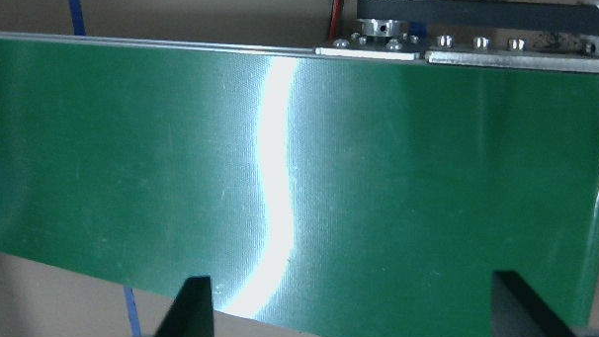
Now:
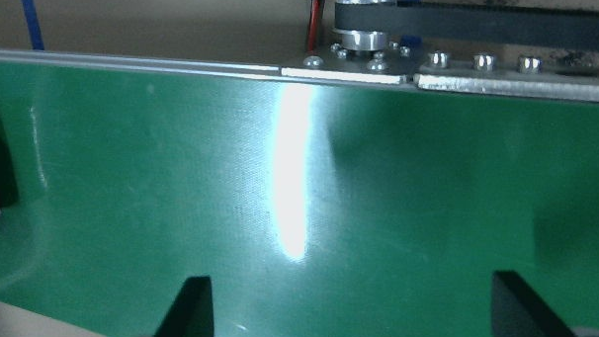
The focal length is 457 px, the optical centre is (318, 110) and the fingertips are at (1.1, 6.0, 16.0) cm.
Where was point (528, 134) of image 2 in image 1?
[515, 100]
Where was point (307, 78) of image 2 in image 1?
[337, 56]
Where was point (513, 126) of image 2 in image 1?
[503, 92]
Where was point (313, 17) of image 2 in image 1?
[335, 11]
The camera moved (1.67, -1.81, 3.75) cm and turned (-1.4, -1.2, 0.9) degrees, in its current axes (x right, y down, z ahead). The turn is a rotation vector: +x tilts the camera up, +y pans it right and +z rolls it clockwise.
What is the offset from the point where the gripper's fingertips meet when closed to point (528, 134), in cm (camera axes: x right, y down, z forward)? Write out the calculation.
In image 1: (515, 100)
Lens distortion: small
Without the rotation = (515, 100) rotated by (1.4, 1.2, -0.9) degrees = (526, 85)
Shift in y = 85 - 134 = -49 px
Pixels from centre = 85 - 110 = -25 px
Depth = (focal length · move down - pixels from centre · move ahead) / shift = (457 · (-1.81) - (-25) · 3.75) / (-49) = (-827.17 - (-93.75)) / (-49) = -733.42 / (-49) = 15.0 cm
Right of the camera = (x - centre x) · depth / focal length = (528 - 318) · 15.0 / 457 = 6.9 cm
Down from the camera = (y - centre y) · depth / focal length = (134 - 110) · 15.0 / 457 = 0.8 cm
From the fingertips = (right, down, depth) - fingertips = (6.9, 0.8, 15.0) - (1.1, 6.0, 16.0) = (5.8, -5.2, -1.0) cm
Between the fingers? no
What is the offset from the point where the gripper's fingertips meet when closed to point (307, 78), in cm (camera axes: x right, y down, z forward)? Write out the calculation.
In image 1: (337, 56)
Lens distortion: small
Without the rotation = (337, 56) rotated by (1.4, 1.2, -0.9) degrees = (346, 44)
Shift in x = 346 - 307 = 39 px
Pixels from centre = 346 - 318 = 28 px
Depth = (focal length · move right - pixels from centre · move ahead) / shift = (457 · 1.67 - 28 · 3.75) / 39 = (763.19 - 105) / 39 = 658.19 / 39 = 16.9 cm
Right of the camera = (x - centre x) · depth / focal length = (307 - 318) · 16.9 / 457 = -0.4 cm
Down from the camera = (y - centre y) · depth / focal length = (78 - 110) · 16.9 / 457 = -1.2 cm
From the fingertips = (right, down, depth) - fingertips = (-0.4, -1.2, 16.9) - (1.1, 6.0, 16.0) = (-1.5, -7.2, 0.9) cm
Between the fingers? no
